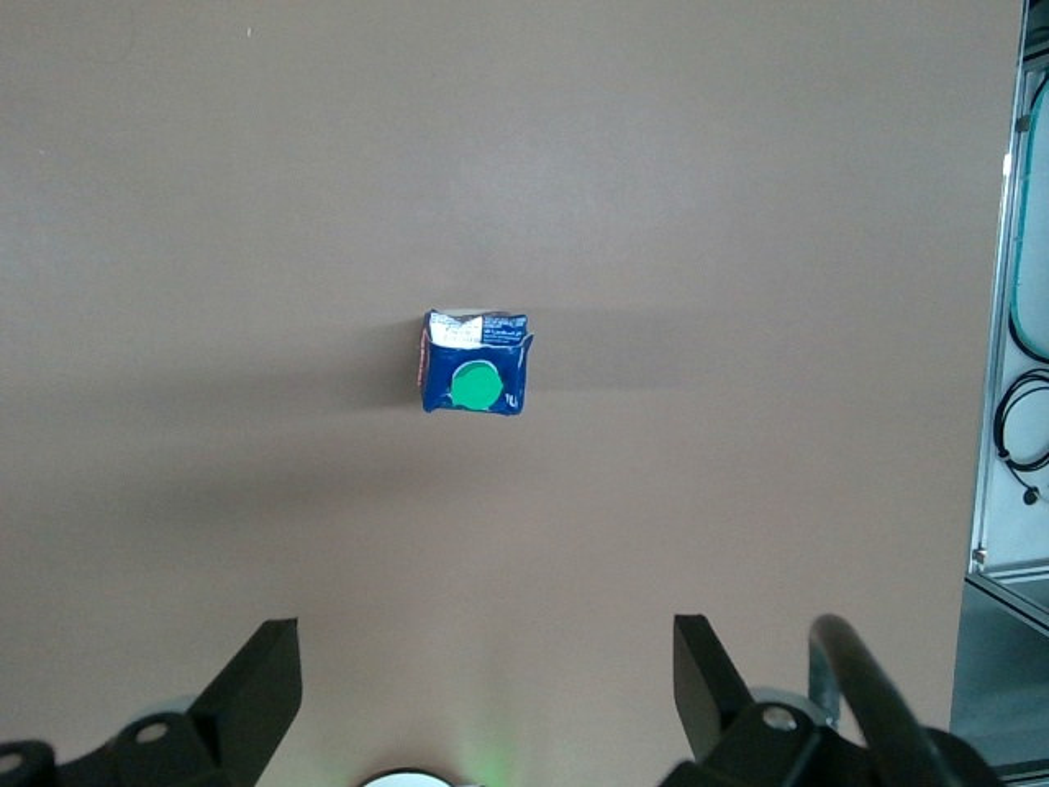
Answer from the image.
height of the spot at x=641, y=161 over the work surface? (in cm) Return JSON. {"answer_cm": 0}
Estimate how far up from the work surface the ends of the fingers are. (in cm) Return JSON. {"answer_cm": 46}
